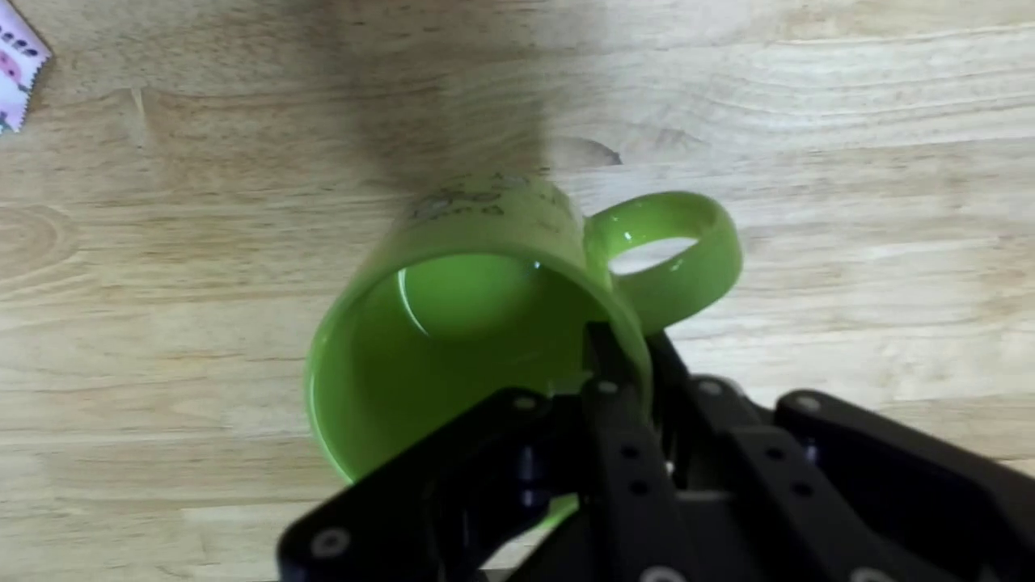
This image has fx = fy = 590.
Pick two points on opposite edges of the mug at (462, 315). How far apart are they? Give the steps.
Actual span ≈ 12.5 cm
Edge pixels: (309, 351), (740, 250)
Span in pixels = sqrt((740 - 309)^2 + (351 - 250)^2) = 443 px
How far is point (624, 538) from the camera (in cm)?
7.7
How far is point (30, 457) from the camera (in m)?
0.364
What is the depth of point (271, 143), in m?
0.284
